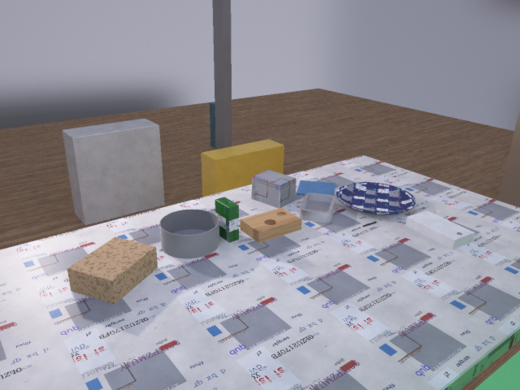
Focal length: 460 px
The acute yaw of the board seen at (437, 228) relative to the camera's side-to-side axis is 59°.
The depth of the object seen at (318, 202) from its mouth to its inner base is 1.5 cm.
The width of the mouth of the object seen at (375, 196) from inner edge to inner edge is 16.1 cm.
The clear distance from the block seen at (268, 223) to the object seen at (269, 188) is 4.1 cm.
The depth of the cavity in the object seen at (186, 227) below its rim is 4.2 cm.
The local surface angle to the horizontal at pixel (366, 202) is 0°.
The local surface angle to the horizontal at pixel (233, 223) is 90°.
